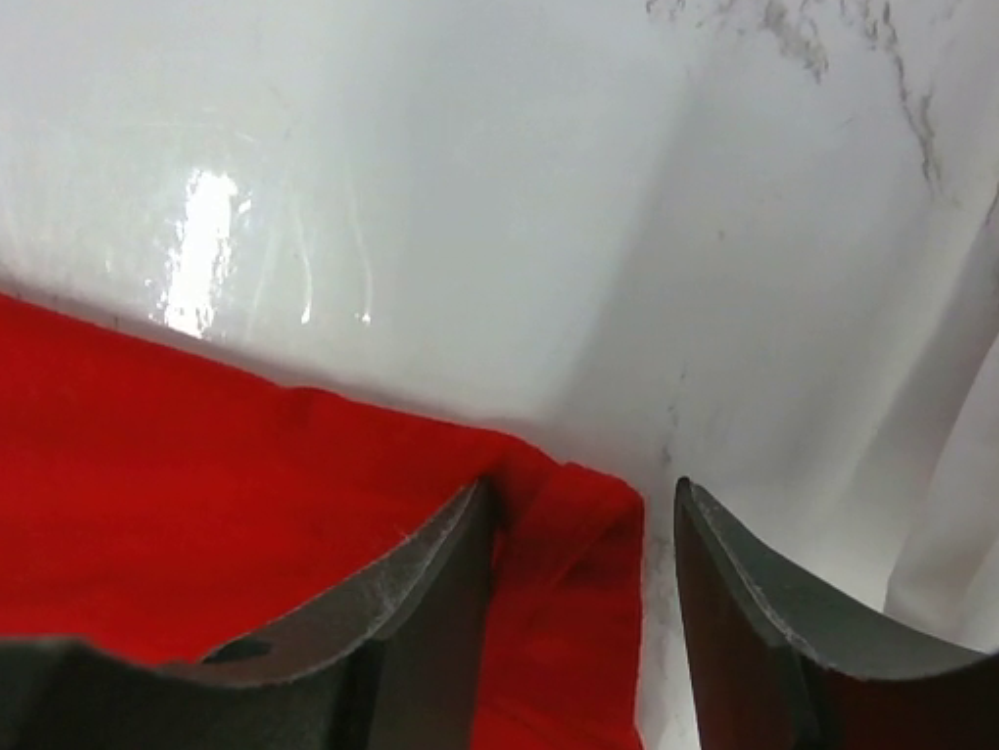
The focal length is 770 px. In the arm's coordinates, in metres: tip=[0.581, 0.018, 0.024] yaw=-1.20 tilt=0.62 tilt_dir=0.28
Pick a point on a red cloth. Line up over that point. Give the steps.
Red cloth: at (167, 496)
Spot straight below the gripper: (581, 501)
Error right in the picture ≈ -0.082 m
Error up in the picture ≈ 0.001 m
Picture right, in the arm's axes = (cos(yaw), sin(yaw)) = (cos(-1.20), sin(-1.20)) = (0.362, -0.932)
Picture up, in the arm's axes = (-sin(yaw), cos(yaw)) = (0.932, 0.362)
Move = error right * picture right + error up * picture up = -0.082 * (0.362, -0.932) + 0.001 * (0.932, 0.362) = (-0.029, 0.077) m
New position = tip + move = (0.581, 0.018) + (-0.029, 0.077) = (0.552, 0.095) m
Length of the move = sqrt((-0.029)^2 + 0.077^2) = 0.082 m
Lined up already (within 0.02 m)? 0.082 >= 0.02, so no
